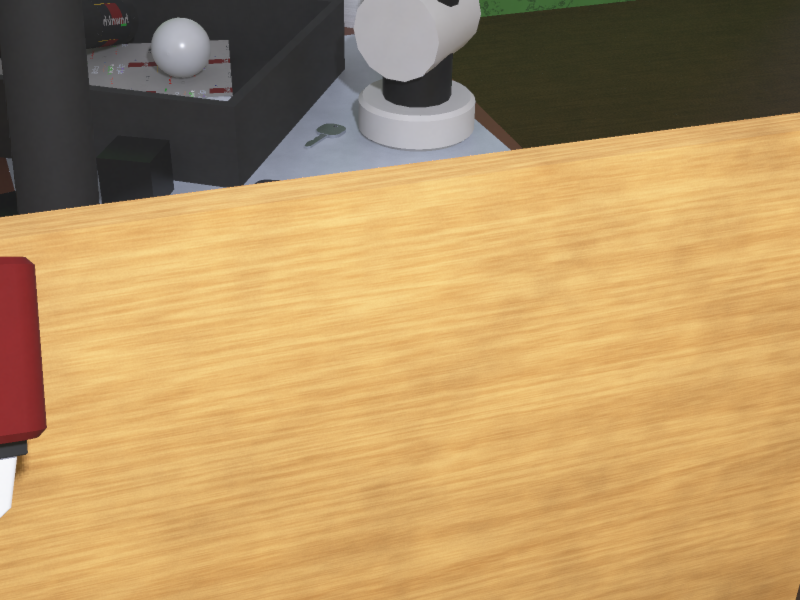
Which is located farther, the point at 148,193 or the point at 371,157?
the point at 371,157

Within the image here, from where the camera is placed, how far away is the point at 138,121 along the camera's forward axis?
0.980 meters

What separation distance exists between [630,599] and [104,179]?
0.525 meters

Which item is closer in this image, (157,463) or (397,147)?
(157,463)

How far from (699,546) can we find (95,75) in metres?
0.737

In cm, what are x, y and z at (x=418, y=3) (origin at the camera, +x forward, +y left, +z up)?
(98.7, -1.6, 25.2)

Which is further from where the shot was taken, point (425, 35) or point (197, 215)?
point (425, 35)

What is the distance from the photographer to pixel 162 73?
3.733 feet

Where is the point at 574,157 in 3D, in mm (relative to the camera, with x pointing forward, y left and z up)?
(544, -82, 67)

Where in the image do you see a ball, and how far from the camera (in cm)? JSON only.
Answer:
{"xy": [181, 47], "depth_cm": 109.0}

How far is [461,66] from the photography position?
3408mm

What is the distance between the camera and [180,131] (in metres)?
0.975

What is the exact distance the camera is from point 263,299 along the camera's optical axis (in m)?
0.524

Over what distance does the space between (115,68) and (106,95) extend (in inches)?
7.28

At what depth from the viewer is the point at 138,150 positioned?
94.5 cm

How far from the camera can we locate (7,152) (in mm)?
1033

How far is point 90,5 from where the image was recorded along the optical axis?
1.117m

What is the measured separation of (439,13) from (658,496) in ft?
1.626
